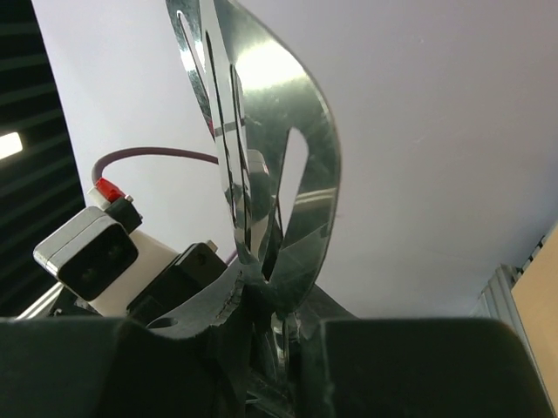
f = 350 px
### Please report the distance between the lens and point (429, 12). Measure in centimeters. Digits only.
42.6

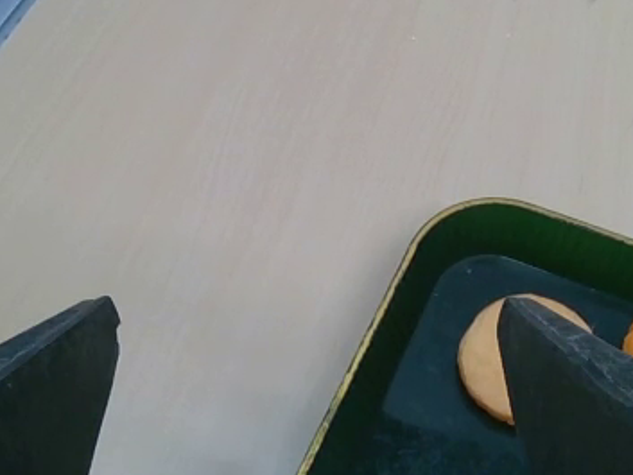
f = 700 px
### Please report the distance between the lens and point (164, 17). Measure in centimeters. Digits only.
31.4

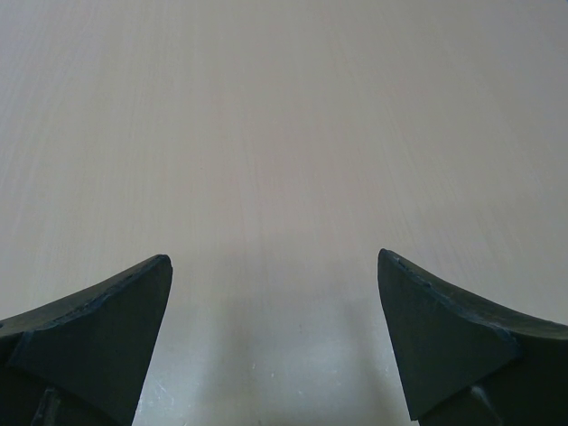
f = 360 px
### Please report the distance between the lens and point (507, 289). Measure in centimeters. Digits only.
19.4

